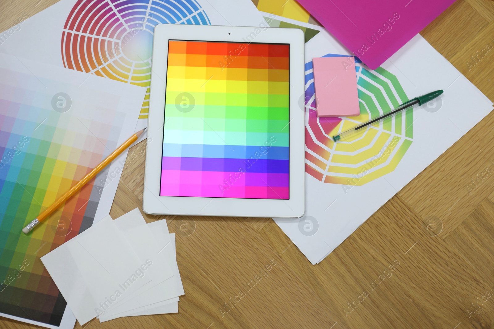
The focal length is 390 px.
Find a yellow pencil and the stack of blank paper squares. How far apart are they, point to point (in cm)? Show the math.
Yellow pencil: at (81, 183), depth ≈ 49.5 cm
Stack of blank paper squares: at (118, 269), depth ≈ 48.1 cm
Gap in the image plane ≈ 11.8 cm
Depth gap = 49.5 − 48.1 = 1.4 cm
Straight-line distance = √(gap in the image plane² + depth gap²) = √(11.8² + 1.4²) = 11.9 cm
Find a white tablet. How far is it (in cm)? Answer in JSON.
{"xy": [226, 121], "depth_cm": 49.1}
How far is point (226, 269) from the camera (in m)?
0.491
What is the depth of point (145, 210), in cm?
48.4
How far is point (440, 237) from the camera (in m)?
0.498
